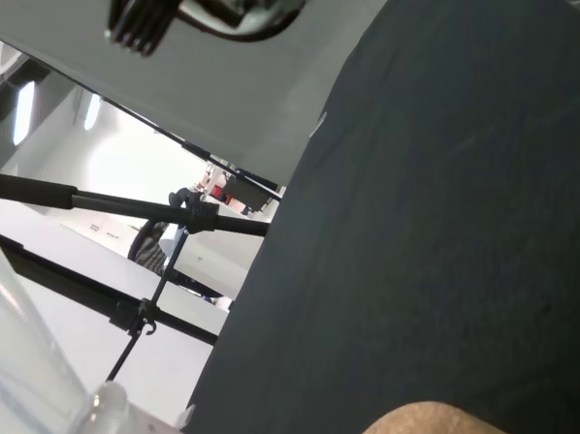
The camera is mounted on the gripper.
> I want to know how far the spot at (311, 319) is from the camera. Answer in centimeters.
33.8
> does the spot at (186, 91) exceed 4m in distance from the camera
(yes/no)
No
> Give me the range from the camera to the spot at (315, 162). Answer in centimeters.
61.8
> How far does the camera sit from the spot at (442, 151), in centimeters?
28.8
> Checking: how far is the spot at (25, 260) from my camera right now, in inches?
29.7
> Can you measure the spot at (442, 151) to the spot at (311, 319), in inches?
4.7
